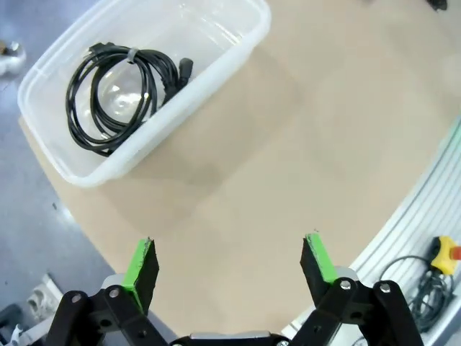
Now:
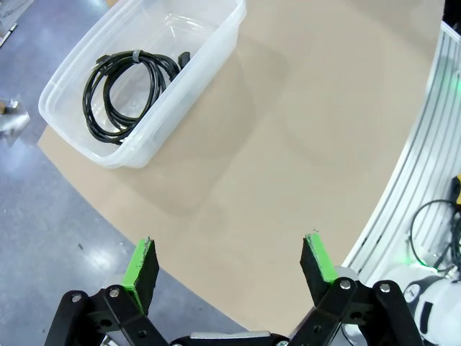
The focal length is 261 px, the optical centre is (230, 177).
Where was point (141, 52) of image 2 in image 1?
[138, 53]
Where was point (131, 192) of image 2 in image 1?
[105, 201]
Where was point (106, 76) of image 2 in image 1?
[96, 68]
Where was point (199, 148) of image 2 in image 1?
[183, 171]
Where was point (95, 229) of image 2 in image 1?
hidden
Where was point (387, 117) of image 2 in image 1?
[389, 177]
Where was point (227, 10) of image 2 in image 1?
[248, 20]
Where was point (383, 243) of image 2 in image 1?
hidden
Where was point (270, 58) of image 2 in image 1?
[282, 83]
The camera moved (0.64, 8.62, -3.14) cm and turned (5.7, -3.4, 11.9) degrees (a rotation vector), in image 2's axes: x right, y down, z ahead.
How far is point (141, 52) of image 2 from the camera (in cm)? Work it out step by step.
Same point in image 1: (138, 53)
Lens distortion: too large to triangulate
Depth by eye ≈ 35.3 cm
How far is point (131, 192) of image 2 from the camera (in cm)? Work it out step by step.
Same point in image 1: (105, 201)
Lens distortion: too large to triangulate
Depth by eye ≈ 40.4 cm
